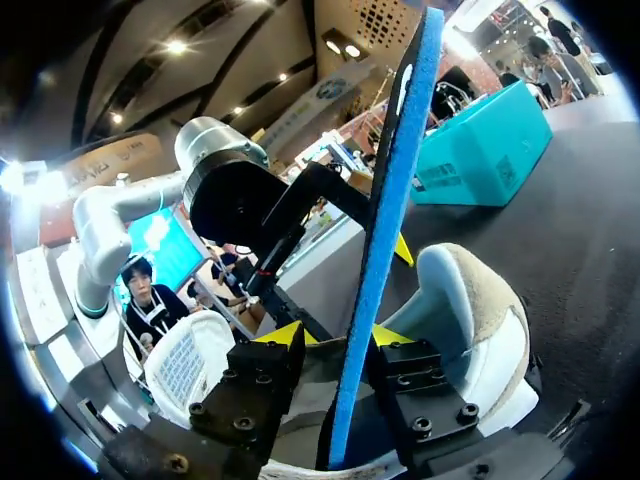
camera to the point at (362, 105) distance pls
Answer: About 553.1 centimetres.
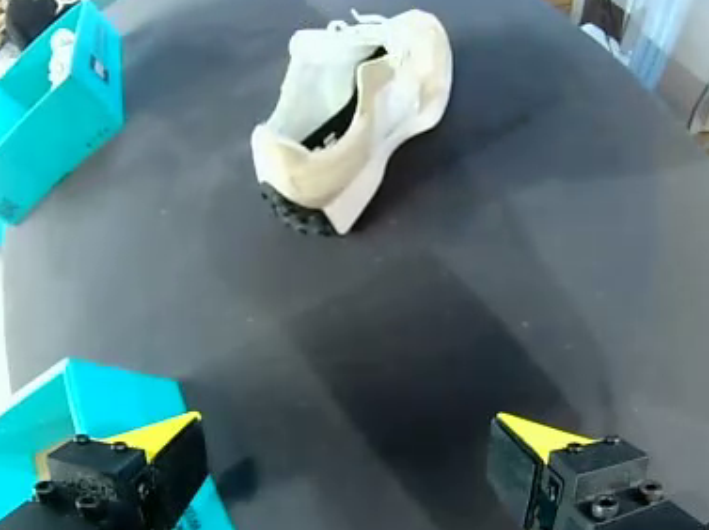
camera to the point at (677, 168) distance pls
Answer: About 32.3 centimetres.
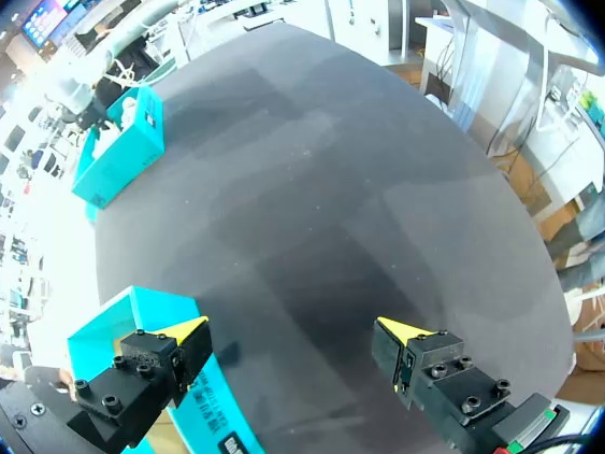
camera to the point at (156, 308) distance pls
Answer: About 24.7 centimetres.
